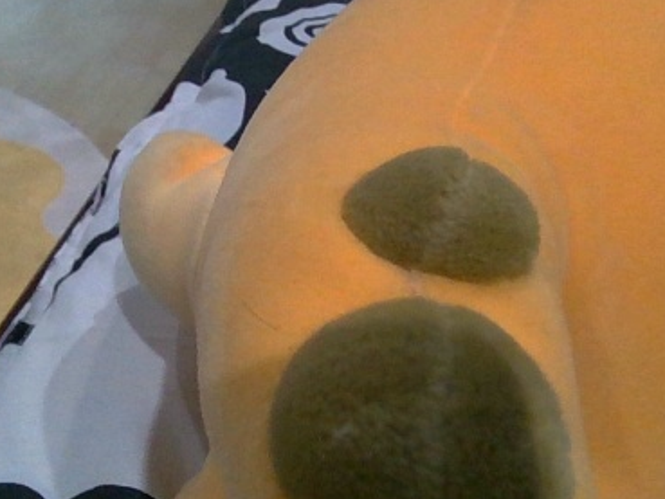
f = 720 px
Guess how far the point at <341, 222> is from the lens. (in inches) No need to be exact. About 3 in.
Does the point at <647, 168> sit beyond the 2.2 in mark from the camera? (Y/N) Y.
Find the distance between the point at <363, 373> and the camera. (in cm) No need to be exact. About 6 cm.
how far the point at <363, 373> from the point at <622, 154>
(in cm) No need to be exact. About 6 cm.
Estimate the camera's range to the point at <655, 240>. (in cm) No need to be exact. About 10 cm.
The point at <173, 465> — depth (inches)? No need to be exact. About 7 in.
